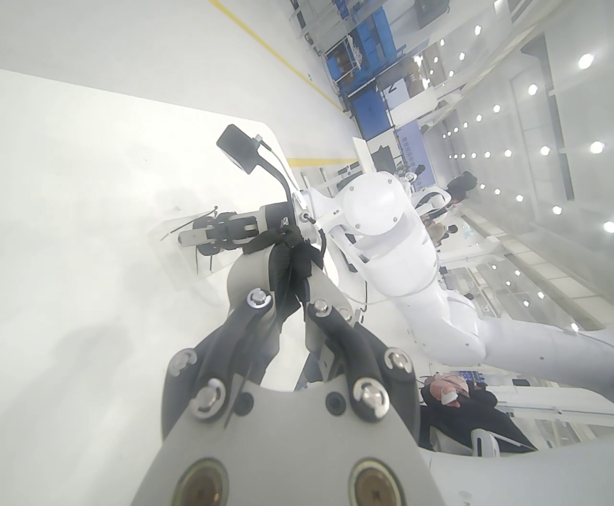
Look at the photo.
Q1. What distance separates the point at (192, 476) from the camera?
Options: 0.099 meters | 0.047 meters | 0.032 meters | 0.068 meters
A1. 0.047 meters

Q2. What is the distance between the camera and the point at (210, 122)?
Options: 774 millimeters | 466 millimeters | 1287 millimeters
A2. 466 millimeters

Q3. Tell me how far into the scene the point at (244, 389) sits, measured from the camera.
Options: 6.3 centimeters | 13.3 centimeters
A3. 6.3 centimeters

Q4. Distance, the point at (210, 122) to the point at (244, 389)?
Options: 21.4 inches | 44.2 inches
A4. 21.4 inches

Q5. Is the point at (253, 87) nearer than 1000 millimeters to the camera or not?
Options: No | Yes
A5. No

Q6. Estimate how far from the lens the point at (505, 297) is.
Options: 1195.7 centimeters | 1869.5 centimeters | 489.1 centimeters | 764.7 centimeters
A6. 489.1 centimeters

